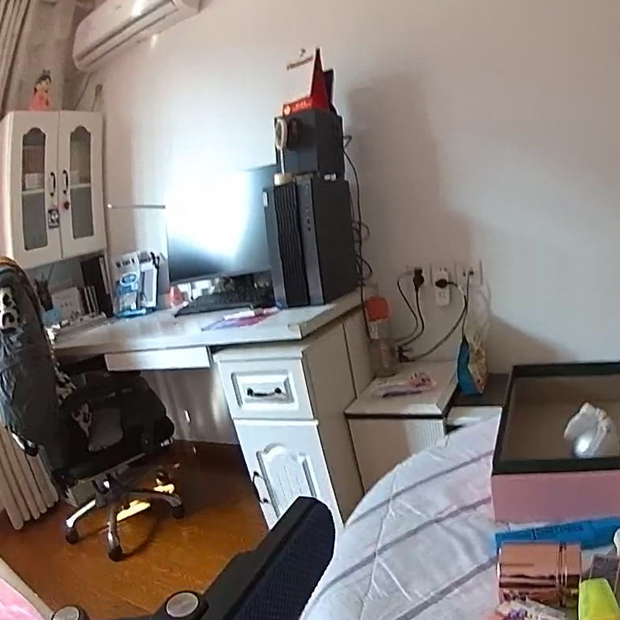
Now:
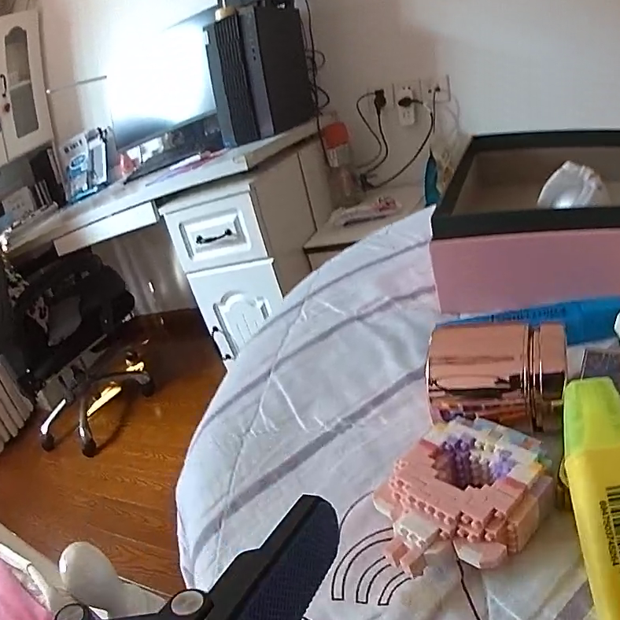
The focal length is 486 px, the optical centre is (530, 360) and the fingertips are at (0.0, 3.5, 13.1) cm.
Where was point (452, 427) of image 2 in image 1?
[513, 604]
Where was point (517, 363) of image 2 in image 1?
[552, 567]
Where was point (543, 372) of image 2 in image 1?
[567, 573]
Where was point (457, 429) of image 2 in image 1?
[516, 606]
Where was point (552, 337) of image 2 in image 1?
[573, 553]
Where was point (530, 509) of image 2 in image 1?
out of view
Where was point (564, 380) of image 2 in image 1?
[579, 579]
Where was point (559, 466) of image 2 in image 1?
out of view
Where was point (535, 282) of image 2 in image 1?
[562, 505]
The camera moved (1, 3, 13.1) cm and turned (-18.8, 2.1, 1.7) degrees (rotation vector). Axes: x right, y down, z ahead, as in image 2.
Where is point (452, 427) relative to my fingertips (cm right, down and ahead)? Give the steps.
Match in image 1: (513, 604)
Lens distortion: large, but it mostly cancels out here
Corrected for the turn = (513, 604) rotated by (18.8, -2.1, -1.7) degrees = (502, 428)
Disparity in x = 502 - 452 = 50 px
Pixels from centre = 502 - 530 = -28 px
Depth = (focal length · move right - pixels from centre · move ahead) / disparity = (486 · 1 - (-28) · 13.1) / 50 = (486 - (-366.8)) / 50 = 852.8 / 50 = 17.1 cm
Right of the camera = (x - centre x) · depth / focal length = (452 - 530) · 17.1 / 486 = -2.7 cm
Down from the camera = (y - centre y) · depth / focal length = (427 - 360) · 17.1 / 486 = 2.4 cm
From the fingertips = (right, down, depth) - fingertips = (-2.7, 2.4, 17.1) - (0.0, 3.5, 13.1) = (-2.7, -1.1, 4.0) cm
Would closing now pinch that exact spot? no
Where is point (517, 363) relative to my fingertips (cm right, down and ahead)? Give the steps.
Match in image 1: (552, 567)
Lens distortion: too large to triangulate
Depth by eye ≈ 17.7 cm
Right of the camera = (x - centre x) · depth / focal length = (517 - 530) · 17.7 / 486 = -0.5 cm
Down from the camera = (y - centre y) · depth / focal length = (363 - 360) · 17.7 / 486 = 0.1 cm
From the fingertips = (right, down, depth) - fingertips = (-0.5, 0.1, 17.7) - (0.0, 3.5, 13.1) = (-0.5, -3.4, 4.6) cm
Would closing now pinch that exact spot? no
